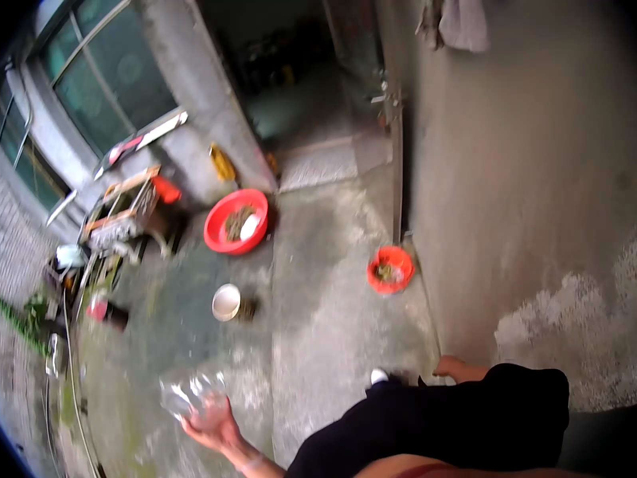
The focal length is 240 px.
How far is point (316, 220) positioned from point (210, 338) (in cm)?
121.7

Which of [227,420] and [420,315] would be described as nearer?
[227,420]

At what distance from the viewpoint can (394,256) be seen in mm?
1322

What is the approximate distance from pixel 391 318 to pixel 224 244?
139.6cm

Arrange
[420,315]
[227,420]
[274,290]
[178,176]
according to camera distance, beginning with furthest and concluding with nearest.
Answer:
[178,176] > [274,290] > [420,315] > [227,420]

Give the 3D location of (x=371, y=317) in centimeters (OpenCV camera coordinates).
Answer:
(31.0, 46.2, 137.2)

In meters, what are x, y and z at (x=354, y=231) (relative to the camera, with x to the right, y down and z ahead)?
(0.258, -0.053, 1.765)

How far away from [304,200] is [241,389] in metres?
1.521

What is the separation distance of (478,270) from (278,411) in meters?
1.253

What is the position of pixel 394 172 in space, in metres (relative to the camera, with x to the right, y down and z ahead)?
(0.366, -0.327, 1.120)

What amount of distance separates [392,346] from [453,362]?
78.0 cm

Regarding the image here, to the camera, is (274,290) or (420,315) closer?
(420,315)

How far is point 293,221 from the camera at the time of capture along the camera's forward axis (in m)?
1.953

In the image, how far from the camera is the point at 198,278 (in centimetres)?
192.8

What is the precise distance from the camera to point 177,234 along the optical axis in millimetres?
2152

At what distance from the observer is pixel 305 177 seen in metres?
2.167

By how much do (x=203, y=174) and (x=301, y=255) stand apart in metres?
1.129

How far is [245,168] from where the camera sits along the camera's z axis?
194.4cm

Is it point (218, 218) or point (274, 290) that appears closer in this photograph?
point (274, 290)

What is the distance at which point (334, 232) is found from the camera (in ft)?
5.934

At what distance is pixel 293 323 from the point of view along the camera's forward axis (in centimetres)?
148.2

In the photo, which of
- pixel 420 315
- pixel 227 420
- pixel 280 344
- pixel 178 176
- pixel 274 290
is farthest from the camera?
pixel 178 176

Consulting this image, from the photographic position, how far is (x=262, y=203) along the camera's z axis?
6.425ft
